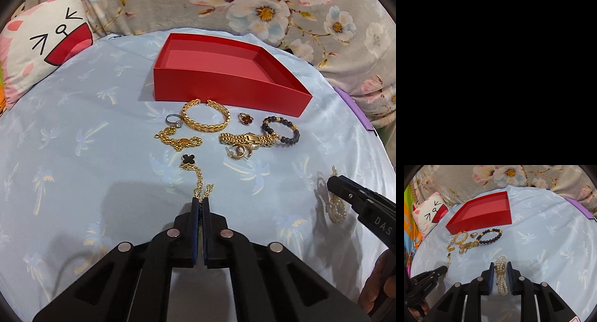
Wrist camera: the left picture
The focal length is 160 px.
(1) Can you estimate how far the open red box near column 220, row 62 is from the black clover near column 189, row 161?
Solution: Approx. 11.0in.
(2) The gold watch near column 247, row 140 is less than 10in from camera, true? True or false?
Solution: True.
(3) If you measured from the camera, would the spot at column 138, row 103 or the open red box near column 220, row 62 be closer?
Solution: The spot at column 138, row 103.
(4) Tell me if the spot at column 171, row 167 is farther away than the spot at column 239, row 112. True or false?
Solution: False.
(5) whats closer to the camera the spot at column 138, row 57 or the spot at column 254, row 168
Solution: The spot at column 254, row 168.
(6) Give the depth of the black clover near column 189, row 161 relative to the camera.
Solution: Approx. 5.9in.
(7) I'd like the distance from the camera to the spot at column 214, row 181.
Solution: Approx. 5.6in.
